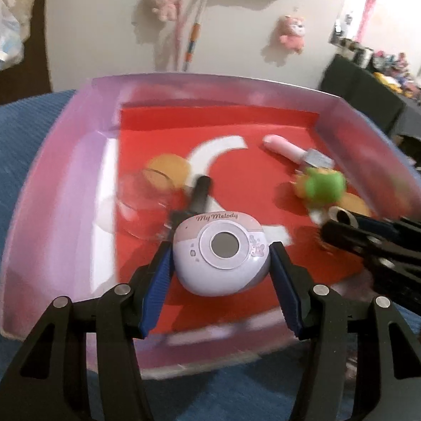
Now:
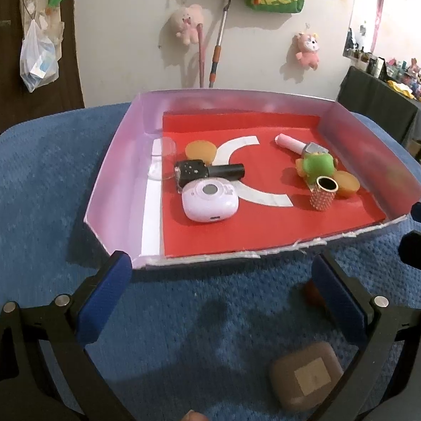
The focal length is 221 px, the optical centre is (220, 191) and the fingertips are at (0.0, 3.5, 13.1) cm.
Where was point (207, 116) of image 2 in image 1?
[178, 108]
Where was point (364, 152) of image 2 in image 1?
[369, 160]
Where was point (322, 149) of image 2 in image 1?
[324, 158]
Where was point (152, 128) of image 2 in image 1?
[106, 124]
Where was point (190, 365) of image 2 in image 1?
out of view
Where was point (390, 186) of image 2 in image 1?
[397, 203]
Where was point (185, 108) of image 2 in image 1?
[150, 98]
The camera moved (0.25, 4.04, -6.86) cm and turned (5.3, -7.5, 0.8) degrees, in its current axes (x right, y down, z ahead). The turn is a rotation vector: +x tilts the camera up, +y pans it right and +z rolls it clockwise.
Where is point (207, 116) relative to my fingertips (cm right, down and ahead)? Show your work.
In image 1: (178, 108)
Lens distortion: small
With the camera's turn undone = (178, 108) rotated by (-5.3, 7.5, -0.8) degrees = (207, 132)
Shift in y = 132 - 116 = 16 px
Pixels from centre = 132 - 191 = -59 px
Depth = (focal length * move down - pixels from centre * move ahead) / shift = (221 * 4.04 - (-59) * (-6.86)) / 16 = (892.84 - 404.74) / 16 = 488.1 / 16 = 30.5 cm
Right of the camera: about -1.9 cm
Down from the camera: about -10.9 cm
From the fingertips = (right, down, depth) - fingertips = (-1.9, -10.9, 30.5) - (0.0, 3.5, 13.1) = (-1.9, -14.4, 17.4) cm
Between the fingers? no
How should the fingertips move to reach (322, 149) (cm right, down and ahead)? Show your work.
In image 1: (324, 158)
Lens distortion: noticeable, but triangulation still works here
With the camera's turn undone = (324, 158) rotated by (-5.3, 7.5, -0.8) degrees = (360, 175)
Shift in x = 360 - 322 = 38 px
Pixels from centre = 360 - 220 = 140 px
Depth = (focal length * move right - pixels from centre * move ahead) / shift = (221 * 0.25 - 140 * (-6.86)) / 38 = (55.25 - (-960.4)) / 38 = 1015.65 / 38 = 26.7 cm
Right of the camera: about 13.5 cm
Down from the camera: about -5.7 cm
From the fingertips = (right, down, depth) - fingertips = (13.5, -5.7, 26.7) - (0.0, 3.5, 13.1) = (13.5, -9.2, 13.6) cm
Between the fingers? no
